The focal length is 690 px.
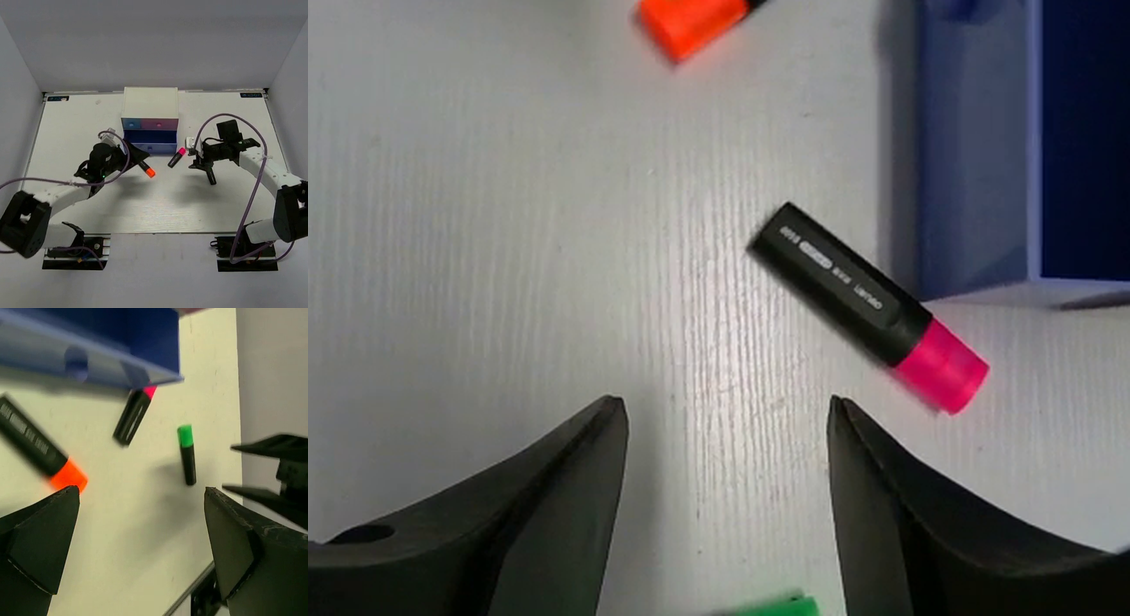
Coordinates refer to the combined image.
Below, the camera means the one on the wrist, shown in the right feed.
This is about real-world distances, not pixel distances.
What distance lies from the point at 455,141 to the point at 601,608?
17.5cm

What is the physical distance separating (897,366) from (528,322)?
13.9 cm

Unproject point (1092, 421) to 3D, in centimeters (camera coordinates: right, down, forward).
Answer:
(16.4, 5.0, 28.8)

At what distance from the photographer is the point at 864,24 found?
0.28 m

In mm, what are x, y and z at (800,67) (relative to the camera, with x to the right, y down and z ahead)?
(33, -96, 277)

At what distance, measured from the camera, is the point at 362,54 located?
24.7 centimetres

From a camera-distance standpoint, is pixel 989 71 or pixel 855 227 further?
pixel 855 227

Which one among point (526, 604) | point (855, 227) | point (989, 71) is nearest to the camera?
point (526, 604)

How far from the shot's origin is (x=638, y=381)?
9.99 inches

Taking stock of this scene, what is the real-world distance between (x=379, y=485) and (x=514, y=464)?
160mm

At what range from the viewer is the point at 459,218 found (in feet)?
0.81

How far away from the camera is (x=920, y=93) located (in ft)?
0.93

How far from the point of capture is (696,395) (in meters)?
0.26

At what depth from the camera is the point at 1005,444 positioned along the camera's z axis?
0.917 ft

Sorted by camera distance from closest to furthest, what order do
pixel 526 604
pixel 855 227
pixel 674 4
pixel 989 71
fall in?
pixel 526 604 → pixel 989 71 → pixel 674 4 → pixel 855 227

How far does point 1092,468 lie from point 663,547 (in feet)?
0.62

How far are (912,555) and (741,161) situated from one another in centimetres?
21.6

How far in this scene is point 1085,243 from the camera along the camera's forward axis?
0.953 feet

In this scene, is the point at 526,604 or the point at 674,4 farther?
the point at 674,4

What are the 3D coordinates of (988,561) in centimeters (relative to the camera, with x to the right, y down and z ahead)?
(2.6, 2.4, 6.2)

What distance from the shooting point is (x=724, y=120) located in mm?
269

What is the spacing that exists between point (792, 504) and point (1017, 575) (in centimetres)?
22.7

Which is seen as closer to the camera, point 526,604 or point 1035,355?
point 526,604
